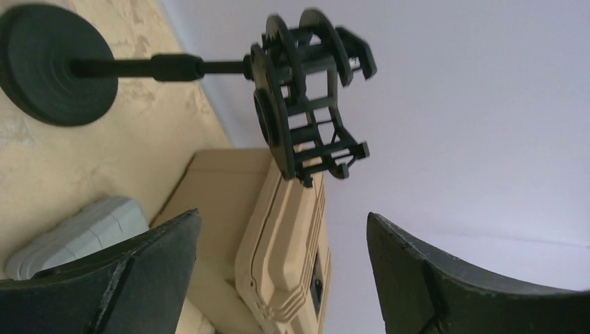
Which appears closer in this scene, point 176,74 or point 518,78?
point 176,74

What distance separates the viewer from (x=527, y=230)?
81.5cm

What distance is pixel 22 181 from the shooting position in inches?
10.14

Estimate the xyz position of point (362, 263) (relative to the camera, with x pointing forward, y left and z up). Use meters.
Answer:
(0.909, -0.192, -0.285)

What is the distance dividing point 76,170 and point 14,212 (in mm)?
64

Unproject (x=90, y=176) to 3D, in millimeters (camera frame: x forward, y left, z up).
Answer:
(321, 227, -7)

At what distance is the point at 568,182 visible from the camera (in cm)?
62.1

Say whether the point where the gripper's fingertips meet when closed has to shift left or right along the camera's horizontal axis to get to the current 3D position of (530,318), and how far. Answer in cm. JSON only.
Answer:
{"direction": "right", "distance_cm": 4.6}

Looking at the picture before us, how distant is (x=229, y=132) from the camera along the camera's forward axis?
634 mm

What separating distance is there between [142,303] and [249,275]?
0.815ft

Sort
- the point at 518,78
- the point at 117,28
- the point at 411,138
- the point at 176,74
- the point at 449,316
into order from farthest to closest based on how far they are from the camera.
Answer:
the point at 411,138 → the point at 518,78 → the point at 117,28 → the point at 176,74 → the point at 449,316

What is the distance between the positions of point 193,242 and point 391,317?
0.090m

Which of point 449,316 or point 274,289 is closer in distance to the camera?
point 449,316

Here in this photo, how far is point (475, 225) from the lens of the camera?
83.0 centimetres

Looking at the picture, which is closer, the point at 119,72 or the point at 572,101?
the point at 119,72

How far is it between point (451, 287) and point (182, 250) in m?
0.101

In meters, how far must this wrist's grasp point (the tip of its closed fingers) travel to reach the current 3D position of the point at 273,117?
0.055

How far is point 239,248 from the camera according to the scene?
33.8 cm

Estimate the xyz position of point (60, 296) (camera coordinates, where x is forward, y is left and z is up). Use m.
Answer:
(0.060, 0.049, -0.026)

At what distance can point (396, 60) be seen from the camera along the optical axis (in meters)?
0.451

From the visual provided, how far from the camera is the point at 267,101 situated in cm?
16.2

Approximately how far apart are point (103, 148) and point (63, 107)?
69mm

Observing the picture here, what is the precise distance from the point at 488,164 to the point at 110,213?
660 mm

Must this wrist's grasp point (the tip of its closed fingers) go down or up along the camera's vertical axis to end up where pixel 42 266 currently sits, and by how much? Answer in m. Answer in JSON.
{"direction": "down", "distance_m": 0.054}

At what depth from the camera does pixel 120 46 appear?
348 millimetres

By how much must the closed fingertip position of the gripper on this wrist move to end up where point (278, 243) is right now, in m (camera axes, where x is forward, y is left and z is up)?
(0.201, 0.017, -0.062)

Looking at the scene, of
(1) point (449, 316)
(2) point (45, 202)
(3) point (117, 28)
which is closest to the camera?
(1) point (449, 316)
